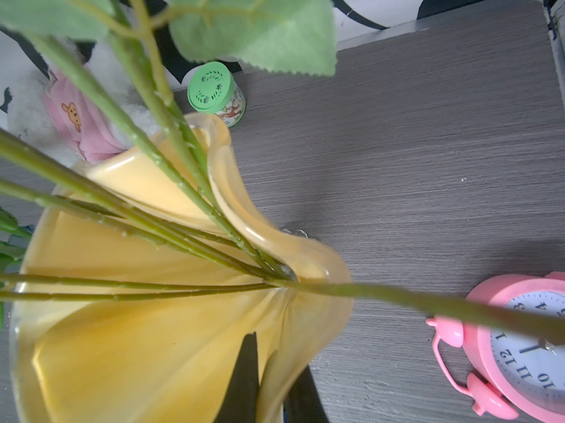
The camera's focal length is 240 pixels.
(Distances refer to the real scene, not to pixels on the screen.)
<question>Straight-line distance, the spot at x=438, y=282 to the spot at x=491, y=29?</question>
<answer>28.6cm</answer>
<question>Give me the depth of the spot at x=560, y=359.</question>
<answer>18.6cm</answer>
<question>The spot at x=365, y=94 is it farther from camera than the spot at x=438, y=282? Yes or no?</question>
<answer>yes</answer>
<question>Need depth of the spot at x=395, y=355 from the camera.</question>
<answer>24.9cm</answer>
